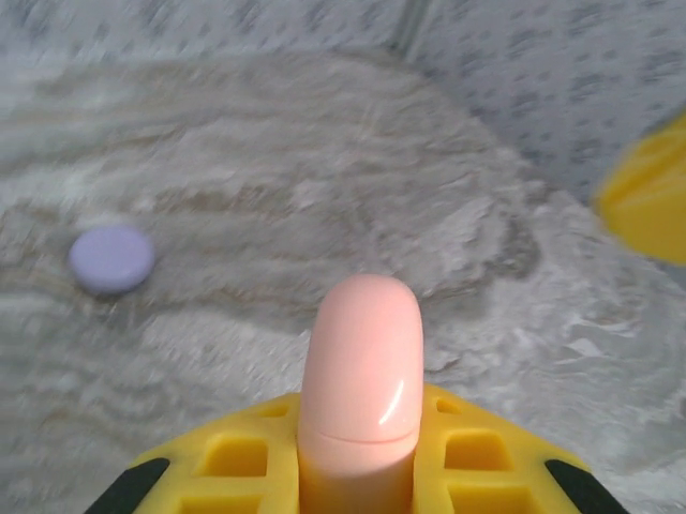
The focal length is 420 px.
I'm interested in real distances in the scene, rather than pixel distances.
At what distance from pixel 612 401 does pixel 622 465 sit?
54mm

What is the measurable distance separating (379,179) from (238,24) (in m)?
0.27

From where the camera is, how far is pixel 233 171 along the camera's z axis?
0.38 meters

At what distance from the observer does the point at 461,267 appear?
0.40 meters

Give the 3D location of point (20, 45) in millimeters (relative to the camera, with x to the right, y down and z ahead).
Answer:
(-294, -195, 383)

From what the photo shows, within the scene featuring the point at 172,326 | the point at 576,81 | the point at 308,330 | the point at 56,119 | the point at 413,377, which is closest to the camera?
the point at 413,377

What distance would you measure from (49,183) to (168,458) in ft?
1.06

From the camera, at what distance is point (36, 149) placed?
0.32m

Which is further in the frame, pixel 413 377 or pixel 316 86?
pixel 316 86

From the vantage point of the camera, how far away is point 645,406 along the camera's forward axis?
1.169ft

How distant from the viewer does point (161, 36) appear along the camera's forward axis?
46.1cm

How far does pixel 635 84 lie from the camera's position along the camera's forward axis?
525 mm

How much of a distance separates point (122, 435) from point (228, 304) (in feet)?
0.34

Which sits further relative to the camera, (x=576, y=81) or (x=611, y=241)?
(x=576, y=81)

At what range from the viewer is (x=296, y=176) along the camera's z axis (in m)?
0.40

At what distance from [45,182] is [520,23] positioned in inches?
24.58

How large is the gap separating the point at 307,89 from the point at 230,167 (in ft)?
0.62

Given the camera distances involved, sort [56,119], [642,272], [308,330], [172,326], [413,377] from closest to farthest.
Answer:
[413,377] → [172,326] → [308,330] → [56,119] → [642,272]

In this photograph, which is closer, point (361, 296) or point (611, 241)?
point (361, 296)

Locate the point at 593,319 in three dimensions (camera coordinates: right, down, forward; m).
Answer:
(0.247, 0.061, 0.408)

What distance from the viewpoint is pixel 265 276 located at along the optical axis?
32.1 cm

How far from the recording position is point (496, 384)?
0.32m

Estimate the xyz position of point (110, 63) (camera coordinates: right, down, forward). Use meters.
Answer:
(-0.232, -0.195, 0.420)
